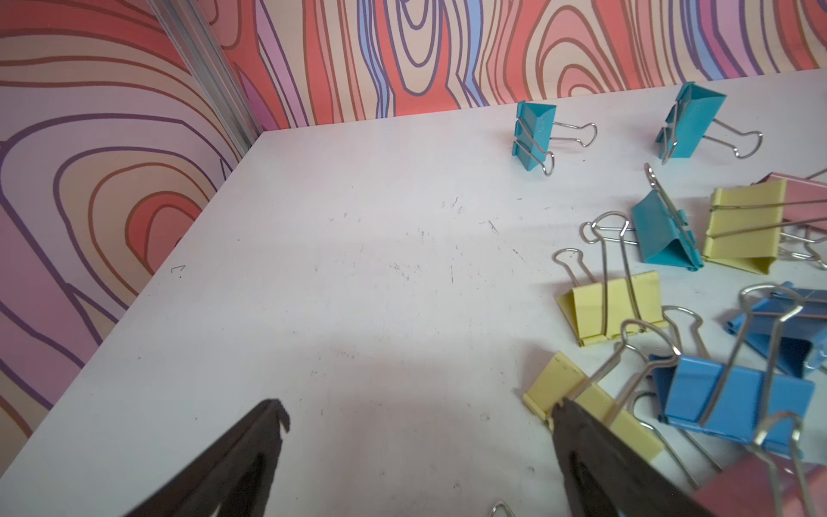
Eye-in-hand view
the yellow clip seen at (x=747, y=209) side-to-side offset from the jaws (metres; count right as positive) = +0.216
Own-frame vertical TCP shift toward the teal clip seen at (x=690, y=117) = up
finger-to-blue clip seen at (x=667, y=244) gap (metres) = 0.207
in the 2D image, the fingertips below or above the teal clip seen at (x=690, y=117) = below
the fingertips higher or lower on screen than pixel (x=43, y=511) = higher
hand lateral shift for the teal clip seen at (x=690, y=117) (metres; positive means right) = +0.228
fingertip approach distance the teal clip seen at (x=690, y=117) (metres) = 0.197
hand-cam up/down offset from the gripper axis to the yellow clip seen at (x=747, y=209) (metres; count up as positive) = +0.028
